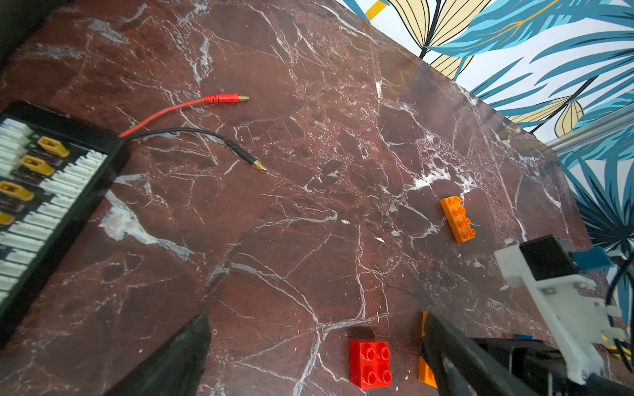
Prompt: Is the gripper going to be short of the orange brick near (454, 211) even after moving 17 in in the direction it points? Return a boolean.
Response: false

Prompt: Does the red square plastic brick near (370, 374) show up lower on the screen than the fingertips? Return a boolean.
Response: true

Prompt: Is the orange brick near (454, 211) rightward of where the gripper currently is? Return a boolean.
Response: true

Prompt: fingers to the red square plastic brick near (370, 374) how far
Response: approximately 0.140 m

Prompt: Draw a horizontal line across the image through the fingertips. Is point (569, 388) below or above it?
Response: below

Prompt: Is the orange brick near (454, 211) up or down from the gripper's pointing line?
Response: down

